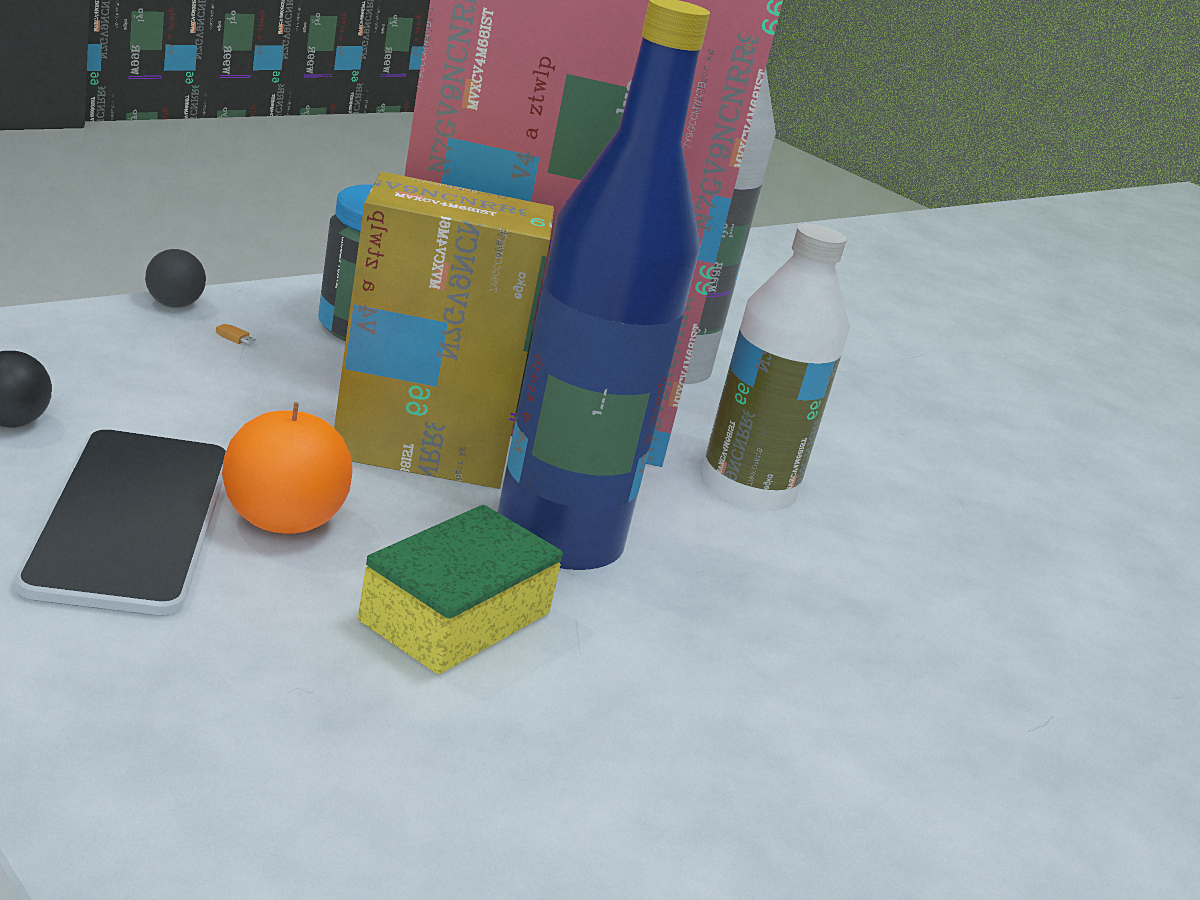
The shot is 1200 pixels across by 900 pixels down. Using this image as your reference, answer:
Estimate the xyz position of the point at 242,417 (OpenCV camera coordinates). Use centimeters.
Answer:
(-21.7, -2.0, 86.6)

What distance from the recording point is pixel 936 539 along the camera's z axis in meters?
0.911

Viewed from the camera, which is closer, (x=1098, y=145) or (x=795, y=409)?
(x=795, y=409)

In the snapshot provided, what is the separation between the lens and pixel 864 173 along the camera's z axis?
14.595 feet

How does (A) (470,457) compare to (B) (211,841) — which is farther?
(A) (470,457)

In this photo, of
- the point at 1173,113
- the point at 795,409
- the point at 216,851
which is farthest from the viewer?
the point at 1173,113

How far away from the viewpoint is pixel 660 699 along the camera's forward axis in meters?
0.704

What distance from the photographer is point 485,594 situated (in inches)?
26.92

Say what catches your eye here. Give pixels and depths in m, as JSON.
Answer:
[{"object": "sponge", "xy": [458, 587], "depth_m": 0.682}, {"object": "box", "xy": [440, 327], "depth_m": 0.804}]

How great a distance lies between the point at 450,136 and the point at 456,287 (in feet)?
0.323

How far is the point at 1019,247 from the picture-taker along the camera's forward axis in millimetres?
1542

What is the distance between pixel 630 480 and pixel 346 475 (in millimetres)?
153

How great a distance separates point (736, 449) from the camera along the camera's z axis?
884 millimetres

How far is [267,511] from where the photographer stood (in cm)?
73.4

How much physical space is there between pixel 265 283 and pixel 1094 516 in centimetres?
61.4

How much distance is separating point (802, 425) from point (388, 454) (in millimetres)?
251

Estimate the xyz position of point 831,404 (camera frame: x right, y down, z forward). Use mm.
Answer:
(173, -34, 1066)

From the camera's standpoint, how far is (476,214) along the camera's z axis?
78.9cm
